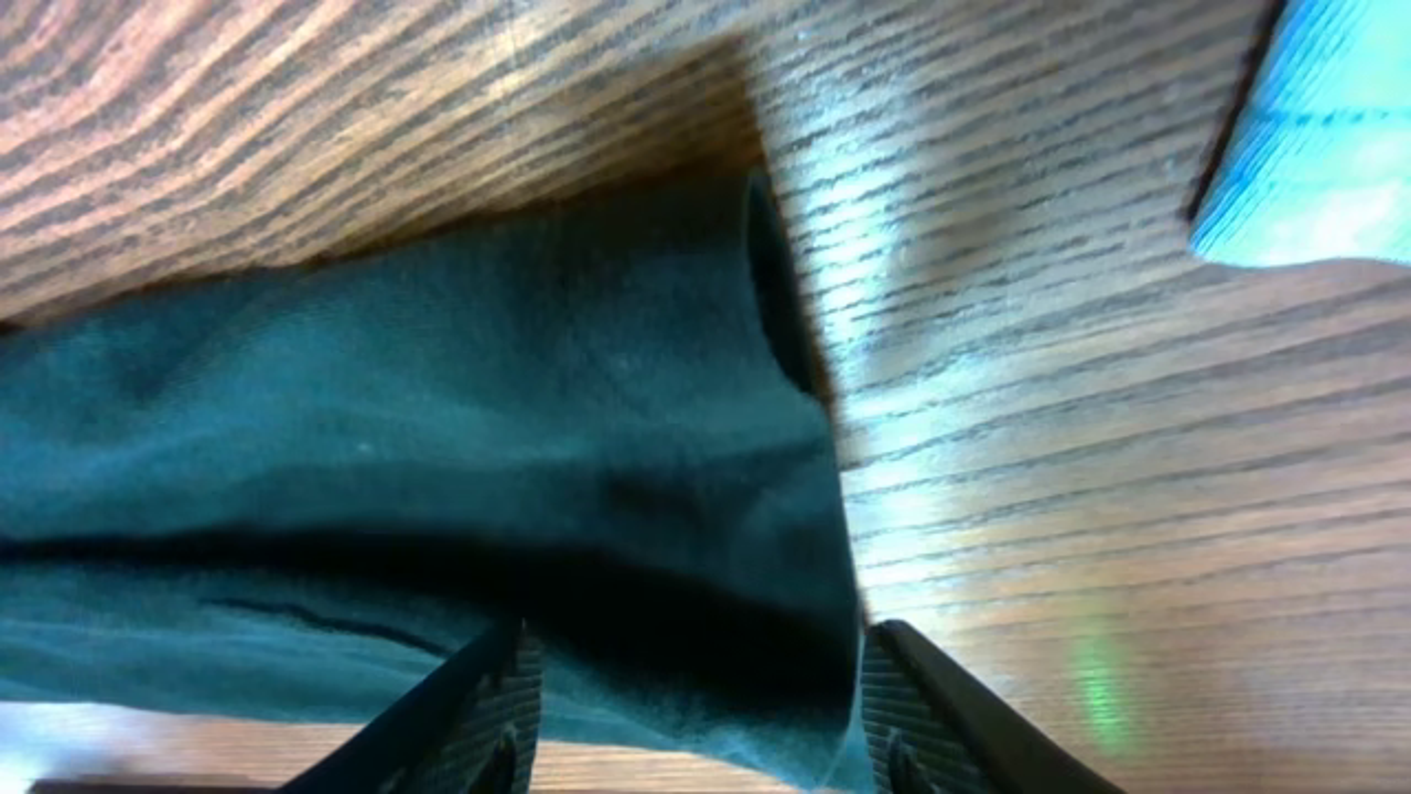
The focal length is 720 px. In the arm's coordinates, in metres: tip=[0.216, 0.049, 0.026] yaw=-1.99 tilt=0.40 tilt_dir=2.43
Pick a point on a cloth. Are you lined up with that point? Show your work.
Cloth: pixel (1310, 188)
Where the gripper would land: (722, 479)
Gap right in the picture ≈ 0.057 m
Gap up in the picture ≈ 0.056 m
Picture right, in the arm's axes = (cos(yaw), sin(yaw)) = (cos(-1.99), sin(-1.99)) = (-0.407, -0.913)
Picture up, in the arm's axes = (-sin(yaw), cos(yaw)) = (0.913, -0.407)
Move = gap right * picture right + gap up * picture up = 0.057 * (-0.407, -0.913) + 0.056 * (0.913, -0.407) = (0.028, -0.075) m
Target = tip + move = (0.216, 0.049) + (0.028, -0.075) = (0.244, -0.026) m
Length of the move = sqrt(0.028^2 + (-0.075)^2) = 0.080 m
Lined up (within 0.02 m)? 0.080 >= 0.02, so no
